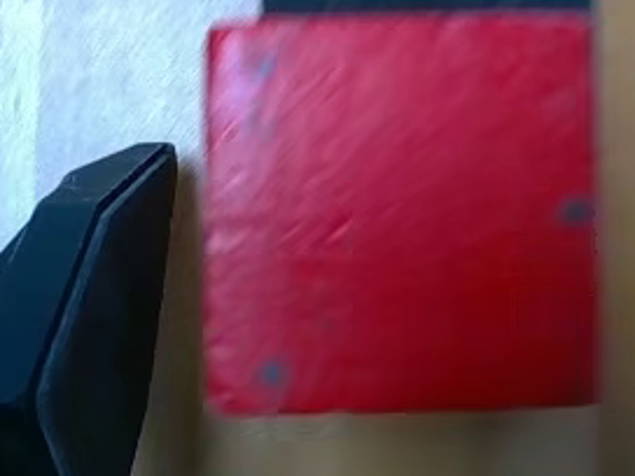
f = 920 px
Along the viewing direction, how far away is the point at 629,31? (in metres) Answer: I'd estimate 0.133 metres.
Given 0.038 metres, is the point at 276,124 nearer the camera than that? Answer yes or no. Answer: No.
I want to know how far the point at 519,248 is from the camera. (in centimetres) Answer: I'd estimate 9.3 centimetres.
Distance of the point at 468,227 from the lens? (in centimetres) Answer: The depth is 9.3 centimetres.
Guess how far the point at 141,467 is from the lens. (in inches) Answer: Approximately 5.2 inches.
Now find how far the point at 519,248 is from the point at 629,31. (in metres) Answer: About 0.056 metres apart.
